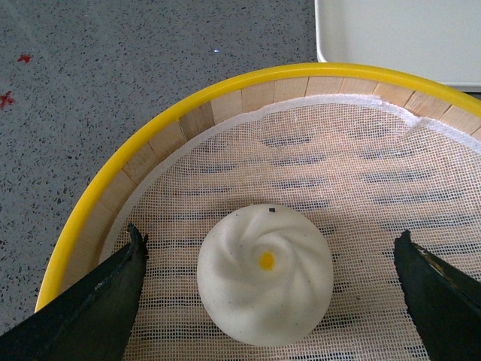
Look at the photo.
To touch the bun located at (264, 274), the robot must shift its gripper 0 millimetres left, 11 millimetres down and 2 millimetres back.
